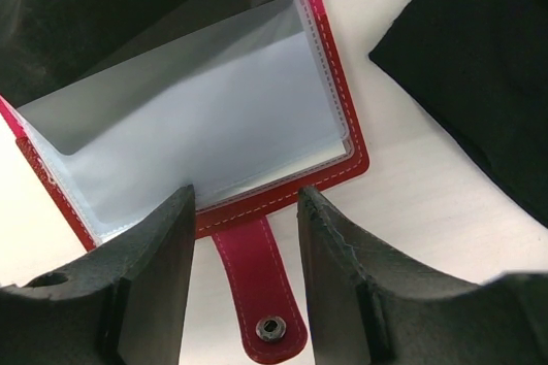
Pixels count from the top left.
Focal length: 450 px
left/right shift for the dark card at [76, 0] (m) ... 0.043 left
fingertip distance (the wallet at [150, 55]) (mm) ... 55
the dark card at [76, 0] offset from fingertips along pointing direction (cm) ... 2.0
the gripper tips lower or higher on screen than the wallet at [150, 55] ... lower
